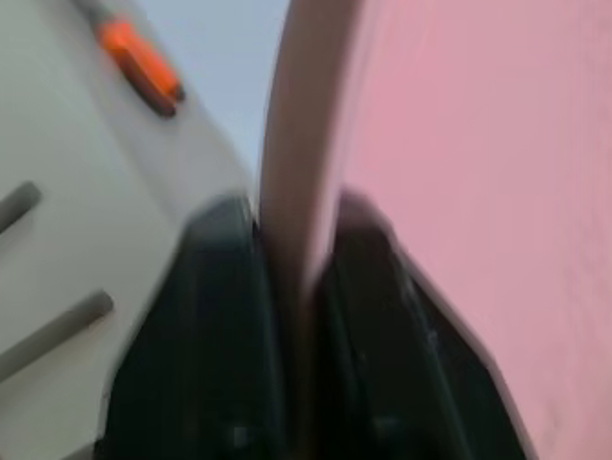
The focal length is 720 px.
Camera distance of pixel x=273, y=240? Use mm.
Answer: approx. 78 millimetres
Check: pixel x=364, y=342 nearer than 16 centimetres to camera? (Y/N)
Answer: Y
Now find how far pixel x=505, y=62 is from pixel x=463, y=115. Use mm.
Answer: approx. 20 millimetres
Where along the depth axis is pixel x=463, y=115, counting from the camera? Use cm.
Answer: approx. 14.5 centimetres
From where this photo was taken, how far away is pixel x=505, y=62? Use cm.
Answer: approx. 15.6 centimetres
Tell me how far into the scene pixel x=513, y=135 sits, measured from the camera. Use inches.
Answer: approx. 6.5 inches
